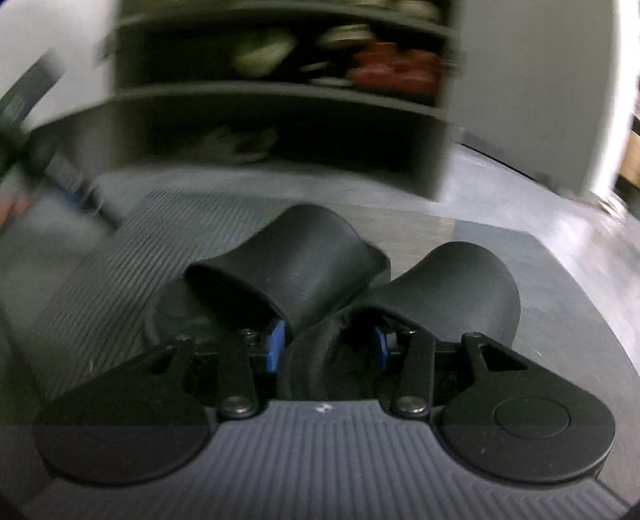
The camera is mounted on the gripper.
> Between the point at <339, 1> and the point at <425, 355>, what's the distance (m)? Format: JSON
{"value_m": 0.630}
> What's the extra depth of the point at <339, 1> beyond the point at <288, 448> (m)? Format: JSON
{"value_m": 0.376}
> Camera distance of the point at <173, 277> (m)? Format: JSON
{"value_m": 0.300}
> depth from camera for the point at <425, 67>
In m, please. Format: JSON
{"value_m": 0.473}
> I want the one farther from the camera, the point at <425, 355> or the point at <270, 430>. Format: JSON
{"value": "point at <425, 355>"}
> What's the 3D distance the point at <173, 277> to the point at <425, 67> (m)? Format: JSON
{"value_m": 0.563}
> How far is the point at <262, 470> from where the picture was taken (m)? Format: JSON
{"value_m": 0.040}
